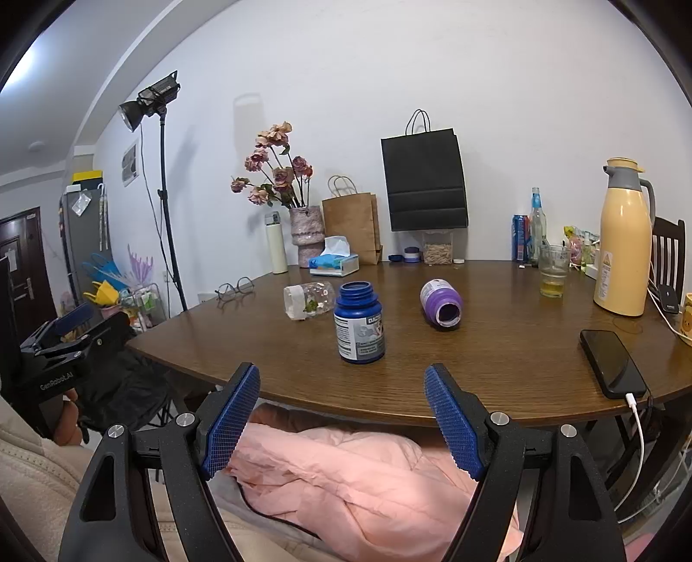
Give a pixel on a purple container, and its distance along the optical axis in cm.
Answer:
(441,305), 38.3 cm

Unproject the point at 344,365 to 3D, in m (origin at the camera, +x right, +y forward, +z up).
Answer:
(0.004, 0.348, -0.097)

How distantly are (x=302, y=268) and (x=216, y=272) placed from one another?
68.1cm

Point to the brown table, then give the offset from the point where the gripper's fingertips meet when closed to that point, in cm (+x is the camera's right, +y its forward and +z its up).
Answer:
(498, 359), offset (20.6, 17.1, -5.2)

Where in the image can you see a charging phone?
[612, 363]

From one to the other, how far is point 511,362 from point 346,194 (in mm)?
888

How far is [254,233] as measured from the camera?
123.2 centimetres

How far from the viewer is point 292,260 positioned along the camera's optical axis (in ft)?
3.852

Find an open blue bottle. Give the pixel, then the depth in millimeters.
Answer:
(359, 324), 326 millimeters

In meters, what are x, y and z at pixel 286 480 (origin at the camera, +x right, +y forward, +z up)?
(-0.063, 0.241, -0.213)

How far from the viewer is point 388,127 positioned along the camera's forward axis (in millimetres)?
855

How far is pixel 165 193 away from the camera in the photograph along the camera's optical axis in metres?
0.942

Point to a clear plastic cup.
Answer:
(309, 299)

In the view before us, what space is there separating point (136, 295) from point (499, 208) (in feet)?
7.405

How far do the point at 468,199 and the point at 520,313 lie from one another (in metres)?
0.579

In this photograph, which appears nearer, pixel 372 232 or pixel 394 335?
pixel 394 335

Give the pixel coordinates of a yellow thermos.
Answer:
(623,242)

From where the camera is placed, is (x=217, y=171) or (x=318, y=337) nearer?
(x=318, y=337)

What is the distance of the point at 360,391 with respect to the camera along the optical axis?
289mm

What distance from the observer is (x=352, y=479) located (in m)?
0.200

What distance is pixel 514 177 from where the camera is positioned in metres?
0.742

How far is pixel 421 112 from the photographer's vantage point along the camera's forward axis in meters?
0.787

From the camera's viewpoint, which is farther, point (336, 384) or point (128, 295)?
point (128, 295)
